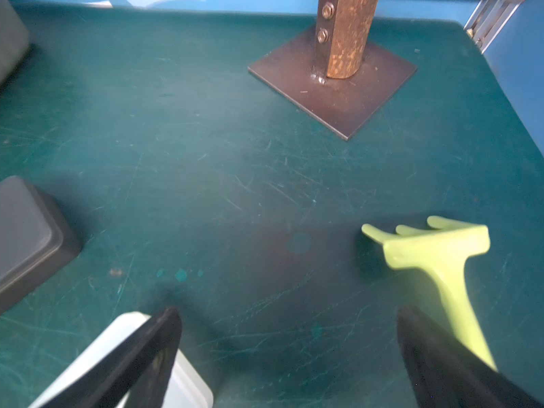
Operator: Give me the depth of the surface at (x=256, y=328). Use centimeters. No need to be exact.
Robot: 16 cm
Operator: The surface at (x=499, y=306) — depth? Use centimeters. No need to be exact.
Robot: 16 cm
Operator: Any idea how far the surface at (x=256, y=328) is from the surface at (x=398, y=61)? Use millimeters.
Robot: 326 mm
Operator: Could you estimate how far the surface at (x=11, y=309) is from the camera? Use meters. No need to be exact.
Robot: 0.16 m
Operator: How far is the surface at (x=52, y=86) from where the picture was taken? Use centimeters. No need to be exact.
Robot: 25 cm
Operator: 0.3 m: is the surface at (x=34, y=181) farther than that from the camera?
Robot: no
